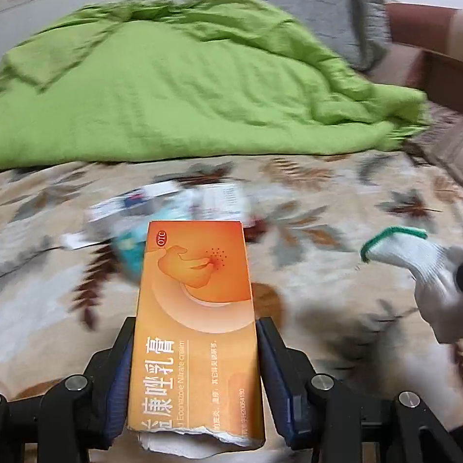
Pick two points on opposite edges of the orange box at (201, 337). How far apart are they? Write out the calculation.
Actual size ≈ 4.5 cm
Endpoints: (133, 341), (256, 335)
Size in pixels = √((256 - 133)² + (341 - 335)²) = 123 px
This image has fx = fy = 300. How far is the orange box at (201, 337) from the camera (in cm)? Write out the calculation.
Distance = focal length · actual size / size in pixels = 300 · 4.5 / 123 = 11.0 cm
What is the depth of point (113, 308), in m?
0.26
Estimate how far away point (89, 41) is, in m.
0.53
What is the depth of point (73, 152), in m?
0.52
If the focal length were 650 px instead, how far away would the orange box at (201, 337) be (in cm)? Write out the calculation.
Distance = focal length · actual size / size in pixels = 650 · 4.5 / 123 = 23.8 cm
